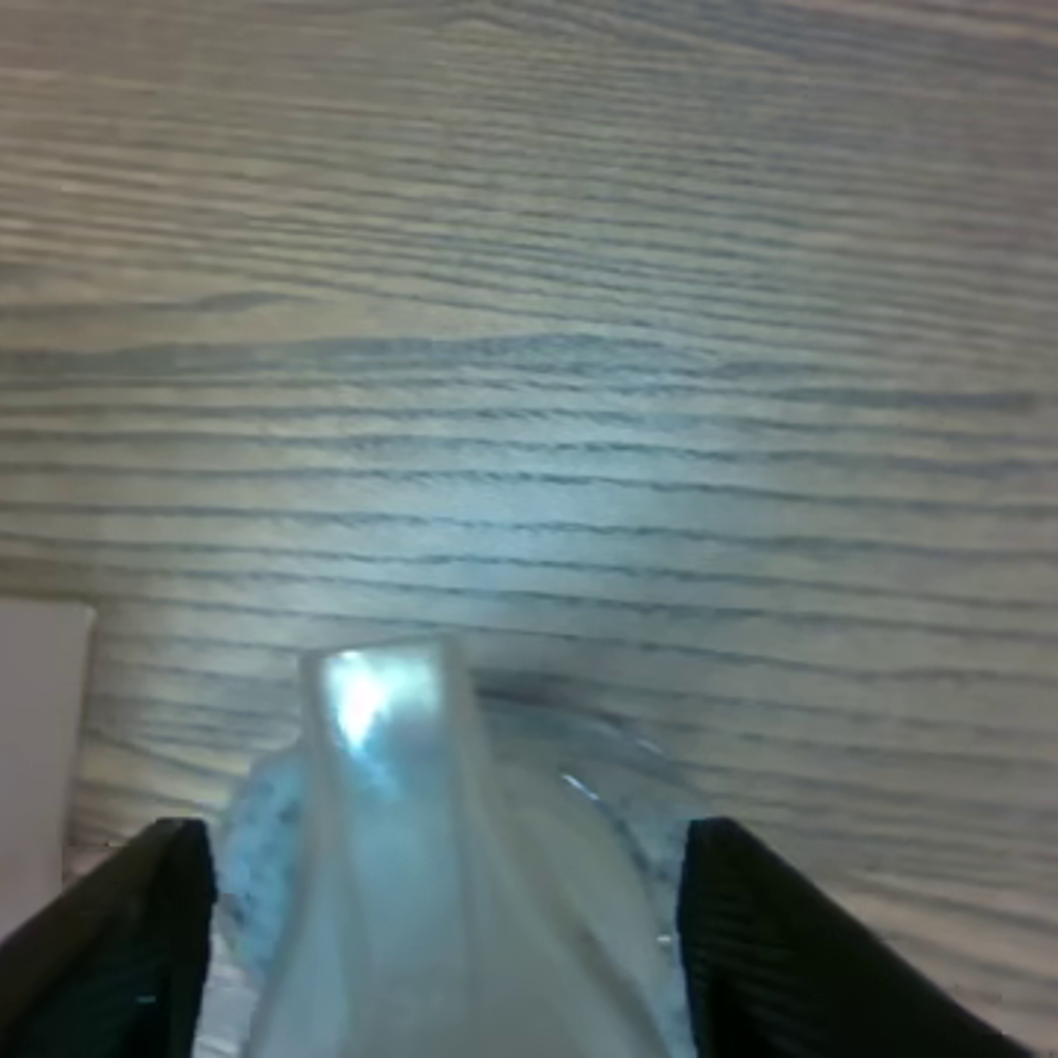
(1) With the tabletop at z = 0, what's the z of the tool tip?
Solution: 14.1cm.
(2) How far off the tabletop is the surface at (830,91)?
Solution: 0.0cm.
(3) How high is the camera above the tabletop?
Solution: 23.8cm.
